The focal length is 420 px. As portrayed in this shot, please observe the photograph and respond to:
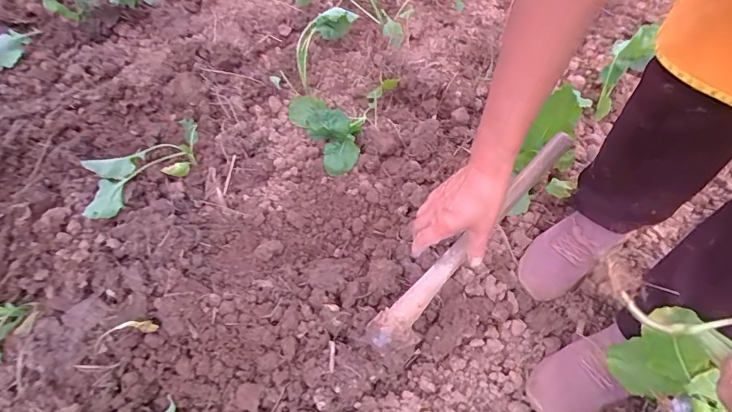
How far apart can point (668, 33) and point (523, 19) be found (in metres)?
0.13

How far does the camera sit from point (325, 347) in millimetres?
582

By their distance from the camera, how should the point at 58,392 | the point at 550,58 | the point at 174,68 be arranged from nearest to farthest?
1. the point at 550,58
2. the point at 58,392
3. the point at 174,68

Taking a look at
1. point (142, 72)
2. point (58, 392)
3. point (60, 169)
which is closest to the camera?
point (58, 392)

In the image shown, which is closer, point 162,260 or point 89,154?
point 162,260

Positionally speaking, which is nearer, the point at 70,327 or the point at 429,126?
the point at 70,327

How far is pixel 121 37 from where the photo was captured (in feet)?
3.66

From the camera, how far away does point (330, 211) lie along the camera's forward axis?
2.614 feet

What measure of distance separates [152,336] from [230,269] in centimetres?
15.4

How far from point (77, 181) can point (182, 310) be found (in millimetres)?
363

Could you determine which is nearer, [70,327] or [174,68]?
[70,327]

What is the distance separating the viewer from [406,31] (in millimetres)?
1126

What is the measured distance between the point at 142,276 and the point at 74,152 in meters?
0.27

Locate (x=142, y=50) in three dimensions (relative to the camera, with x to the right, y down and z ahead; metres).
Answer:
(-0.599, -0.416, 1.112)

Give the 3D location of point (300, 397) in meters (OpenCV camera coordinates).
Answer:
(-0.088, 0.256, 0.557)

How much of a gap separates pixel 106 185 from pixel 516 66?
677 millimetres

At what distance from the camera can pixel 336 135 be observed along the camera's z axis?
86.6 centimetres

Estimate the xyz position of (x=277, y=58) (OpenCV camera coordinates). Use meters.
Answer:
(-0.234, -0.391, 1.099)

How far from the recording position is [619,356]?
1.591 ft

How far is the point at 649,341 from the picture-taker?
471 millimetres

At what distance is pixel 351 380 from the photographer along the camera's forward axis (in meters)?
0.54

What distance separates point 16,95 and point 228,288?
2.336 ft

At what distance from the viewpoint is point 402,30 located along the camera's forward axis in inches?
44.01
